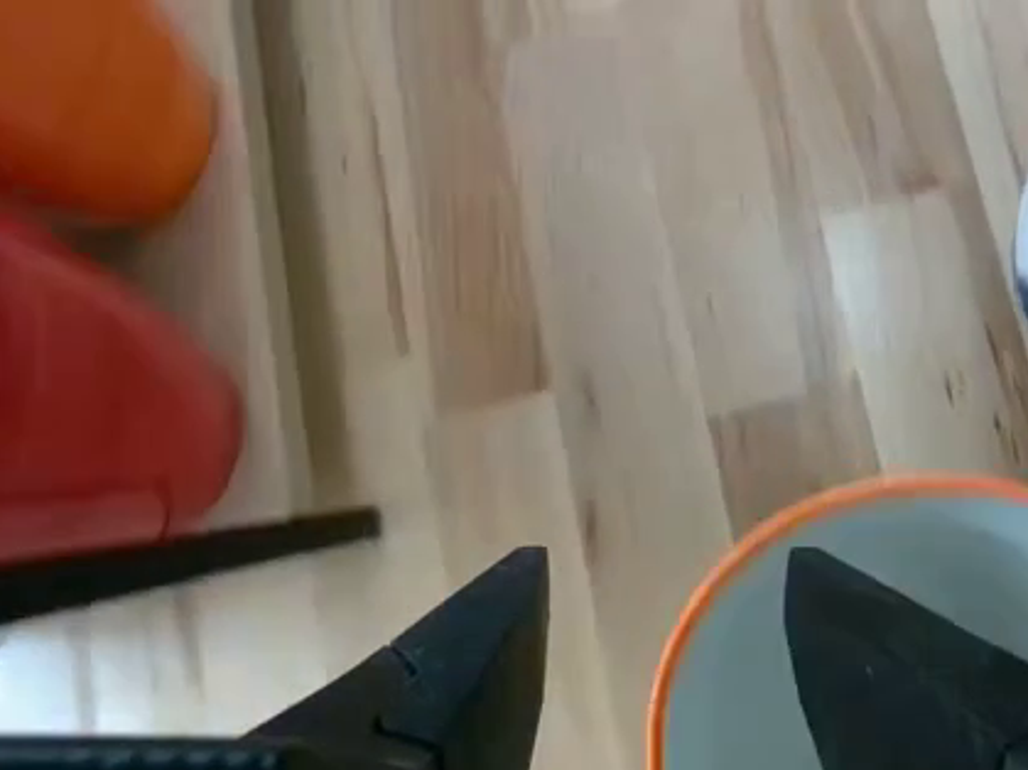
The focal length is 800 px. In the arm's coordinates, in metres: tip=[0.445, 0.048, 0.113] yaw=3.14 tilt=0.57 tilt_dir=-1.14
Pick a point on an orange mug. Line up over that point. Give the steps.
Orange mug: pixel (38, 96)
Going straight down, the gripper lands at: (759, 581)
Error right in the picture ≈ -0.142 m
Error up in the picture ≈ 0.107 m
Picture right, in the arm's axes = (cos(yaw), sin(yaw)) = (cos(3.14), sin(3.14)) = (-1.000, 0.002)
Picture up, in the arm's axes = (-sin(yaw), cos(yaw)) = (-0.002, -1.000)
Move = error right · picture right + error up · picture up = -0.142 · (-1.000, 0.002) + 0.107 · (-0.002, -1.000) = (0.142, -0.107) m
Goal = tip + move = (0.445, 0.048) + (0.142, -0.107) = (0.587, -0.059) m
Distance to move = √(0.142² + (-0.107)²) = 0.178 m
Lined up before moving (within 0.02 m)? 0.178 ≥ 0.02, so no
